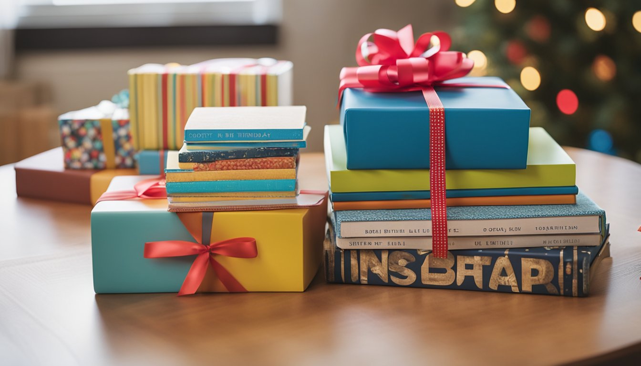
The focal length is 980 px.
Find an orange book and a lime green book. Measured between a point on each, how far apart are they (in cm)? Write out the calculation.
Orange book: at (461, 202), depth ≈ 90.8 cm
Lime green book: at (392, 180), depth ≈ 90.3 cm
Difference in the image plane ≈ 6.7 cm
Depth difference = 90.8 − 90.3 = 0.5 cm
Distance = √(difference in the image plane² + depth difference²) = √(6.7² + 0.5²) = 6.7 cm
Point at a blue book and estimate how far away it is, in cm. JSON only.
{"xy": [469, 269], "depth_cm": 88.5}
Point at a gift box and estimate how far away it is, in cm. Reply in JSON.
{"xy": [199, 229], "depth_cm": 89.2}
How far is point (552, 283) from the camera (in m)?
0.873
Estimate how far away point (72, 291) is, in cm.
89.7
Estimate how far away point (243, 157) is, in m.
0.890
